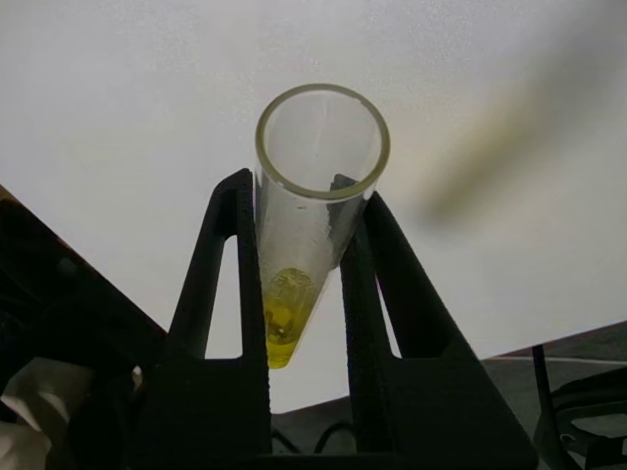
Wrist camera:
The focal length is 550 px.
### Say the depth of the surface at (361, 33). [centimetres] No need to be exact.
22 centimetres

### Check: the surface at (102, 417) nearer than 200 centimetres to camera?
yep

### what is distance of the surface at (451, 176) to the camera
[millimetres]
249 millimetres

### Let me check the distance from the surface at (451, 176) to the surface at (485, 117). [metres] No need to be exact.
0.03 metres

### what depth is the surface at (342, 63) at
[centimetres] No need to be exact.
24 centimetres

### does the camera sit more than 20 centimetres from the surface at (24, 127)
yep

